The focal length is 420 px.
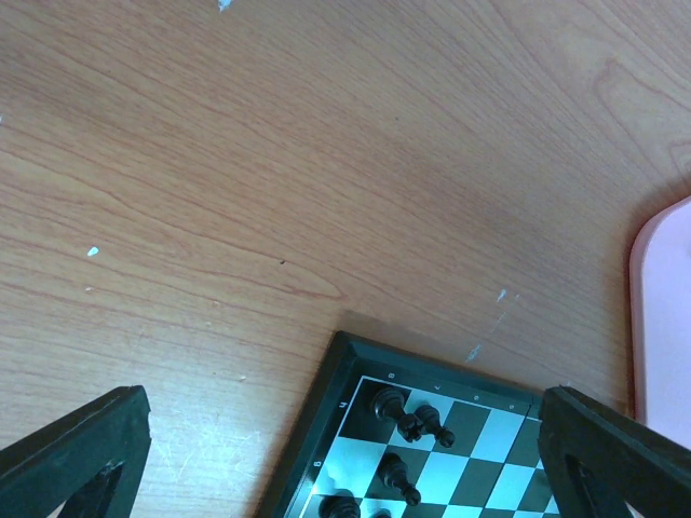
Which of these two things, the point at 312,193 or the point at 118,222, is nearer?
the point at 118,222

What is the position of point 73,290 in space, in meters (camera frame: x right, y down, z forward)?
(-0.101, 0.011, 0.158)

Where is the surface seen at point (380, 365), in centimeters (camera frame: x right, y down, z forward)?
(1.9, 5.1, 20.6)

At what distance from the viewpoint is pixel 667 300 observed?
0.32m

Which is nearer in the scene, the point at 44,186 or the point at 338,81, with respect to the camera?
the point at 44,186

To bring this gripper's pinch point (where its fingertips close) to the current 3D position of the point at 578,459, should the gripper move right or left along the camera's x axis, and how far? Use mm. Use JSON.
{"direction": "right", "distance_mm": 44}

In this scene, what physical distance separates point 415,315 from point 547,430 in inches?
5.44

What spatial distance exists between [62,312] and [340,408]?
0.12m

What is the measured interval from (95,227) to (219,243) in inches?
1.81

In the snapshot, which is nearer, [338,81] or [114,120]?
[114,120]

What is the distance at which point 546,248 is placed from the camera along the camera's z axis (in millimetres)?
259

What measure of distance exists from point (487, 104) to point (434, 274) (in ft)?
0.30

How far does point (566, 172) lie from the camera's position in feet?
0.82

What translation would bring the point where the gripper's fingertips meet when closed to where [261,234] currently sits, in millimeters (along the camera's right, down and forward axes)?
(-35, -46, 89)

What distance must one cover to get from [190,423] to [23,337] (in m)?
0.08

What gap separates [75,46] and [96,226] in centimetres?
6.2

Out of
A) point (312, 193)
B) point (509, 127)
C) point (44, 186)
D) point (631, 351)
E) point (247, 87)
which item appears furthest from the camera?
point (631, 351)

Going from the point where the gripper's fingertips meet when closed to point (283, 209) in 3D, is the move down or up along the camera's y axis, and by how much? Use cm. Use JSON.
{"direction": "up", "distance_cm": 5.7}

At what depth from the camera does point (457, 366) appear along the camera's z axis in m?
0.25

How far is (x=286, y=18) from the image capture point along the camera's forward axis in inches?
6.61

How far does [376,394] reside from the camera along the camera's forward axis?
0.683 feet

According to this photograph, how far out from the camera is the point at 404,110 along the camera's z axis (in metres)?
0.20

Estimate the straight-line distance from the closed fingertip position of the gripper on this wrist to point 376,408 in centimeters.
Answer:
11.9

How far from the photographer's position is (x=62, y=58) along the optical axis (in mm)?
141

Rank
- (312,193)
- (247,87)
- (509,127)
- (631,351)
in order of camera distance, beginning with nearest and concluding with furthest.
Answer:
(247,87)
(312,193)
(509,127)
(631,351)

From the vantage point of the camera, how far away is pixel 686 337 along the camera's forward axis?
0.35 m

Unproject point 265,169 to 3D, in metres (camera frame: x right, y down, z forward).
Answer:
(-0.032, -0.038, 0.178)
